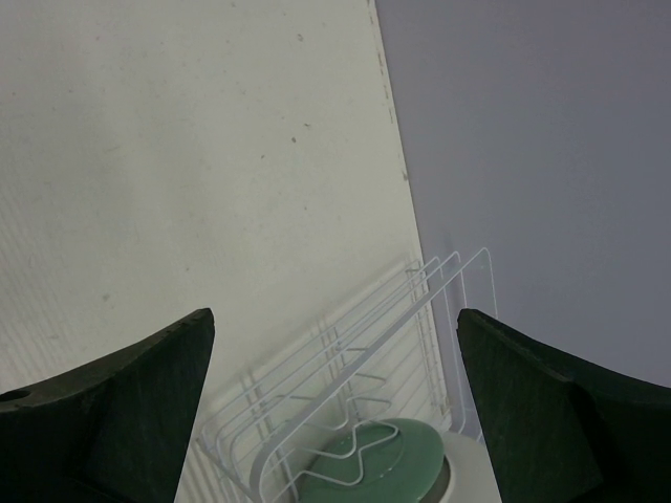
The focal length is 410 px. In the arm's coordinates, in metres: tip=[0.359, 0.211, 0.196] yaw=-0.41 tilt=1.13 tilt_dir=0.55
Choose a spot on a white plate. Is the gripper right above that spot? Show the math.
White plate: pixel (467, 485)
Spot straight below the gripper: (102, 290)
Offset right in the picture ~ 0.233 m
Offset up in the picture ~ -0.181 m
Picture right, in the arm's axes = (cos(yaw), sin(yaw)) = (cos(-0.41), sin(-0.41)) = (0.917, -0.399)
Picture up, in the arm's axes = (-sin(yaw), cos(yaw)) = (0.399, 0.917)
Move = offset right * picture right + offset up * picture up = 0.233 * (0.917, -0.399) + (-0.181) * (0.399, 0.917) = (0.141, -0.259) m
New position = tip + move = (0.359, 0.211) + (0.141, -0.259) = (0.500, -0.048) m
Distance to move = sqrt(0.141**2 + (-0.259)**2) = 0.295 m
Lined up (within 0.02 m)? 0.295 >= 0.02, so no
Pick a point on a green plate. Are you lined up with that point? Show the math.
Green plate: pixel (383, 461)
Spot straight below the gripper: (102, 290)
Offset right in the picture ~ 0.201 m
Offset up in the picture ~ -0.168 m
Picture right, in the arm's axes = (cos(yaw), sin(yaw)) = (cos(-0.41), sin(-0.41)) = (0.917, -0.399)
Picture up, in the arm's axes = (-sin(yaw), cos(yaw)) = (0.399, 0.917)
Move = offset right * picture right + offset up * picture up = 0.201 * (0.917, -0.399) + (-0.168) * (0.399, 0.917) = (0.117, -0.234) m
New position = tip + move = (0.359, 0.211) + (0.117, -0.234) = (0.476, -0.023) m
Distance to move = sqrt(0.117**2 + (-0.234)**2) = 0.262 m
Lined up (within 0.02 m)? 0.262 >= 0.02, so no
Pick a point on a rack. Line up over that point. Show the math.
Rack: pixel (367, 335)
Spot straight below the gripper: (102, 290)
Offset right in the picture ~ 0.307 m
Offset up in the picture ~ -0.079 m
Picture right, in the arm's axes = (cos(yaw), sin(yaw)) = (cos(-0.41), sin(-0.41)) = (0.917, -0.399)
Picture up, in the arm's axes = (-sin(yaw), cos(yaw)) = (0.399, 0.917)
Move = offset right * picture right + offset up * picture up = 0.307 * (0.917, -0.399) + (-0.079) * (0.399, 0.917) = (0.250, -0.195) m
New position = tip + move = (0.359, 0.211) + (0.250, -0.195) = (0.609, 0.016) m
Distance to move = sqrt(0.250**2 + (-0.195)**2) = 0.317 m
Lined up before the move (within 0.02 m)? 0.317 >= 0.02, so no
